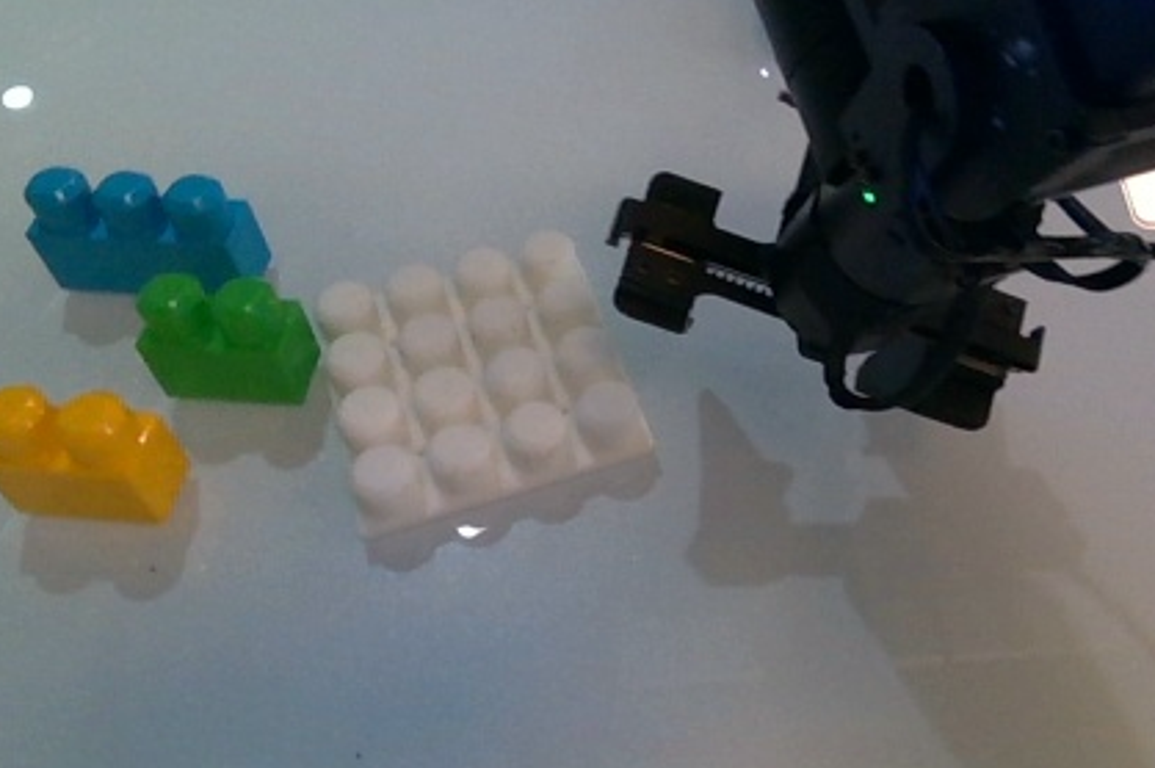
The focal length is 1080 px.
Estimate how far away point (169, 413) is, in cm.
47.6
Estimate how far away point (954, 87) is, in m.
0.237
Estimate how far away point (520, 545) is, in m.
0.454
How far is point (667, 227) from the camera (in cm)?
41.0
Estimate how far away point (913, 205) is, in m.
0.243
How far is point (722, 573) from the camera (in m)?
0.461
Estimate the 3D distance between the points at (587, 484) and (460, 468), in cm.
5.4
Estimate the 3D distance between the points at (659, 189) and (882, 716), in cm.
22.6
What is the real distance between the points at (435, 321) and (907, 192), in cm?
30.9
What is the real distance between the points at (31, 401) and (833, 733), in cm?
34.1
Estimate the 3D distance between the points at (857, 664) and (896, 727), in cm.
3.0
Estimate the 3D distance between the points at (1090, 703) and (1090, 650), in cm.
2.4
